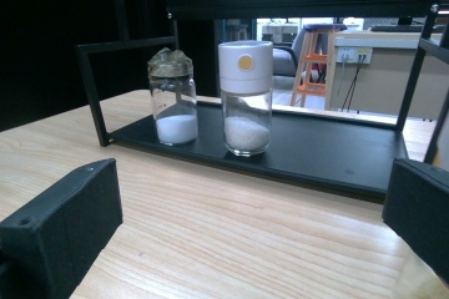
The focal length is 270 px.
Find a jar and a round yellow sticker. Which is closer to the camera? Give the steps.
Jar: pixel (171, 82), depth ≈ 33.0 cm
Round yellow sticker: pixel (245, 60), depth ≈ 27.3 cm
Compare the depths: 27.3 < 33.0
Answer: round yellow sticker
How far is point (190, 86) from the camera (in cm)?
34.9
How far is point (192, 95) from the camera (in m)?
0.358
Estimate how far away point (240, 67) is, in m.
0.278
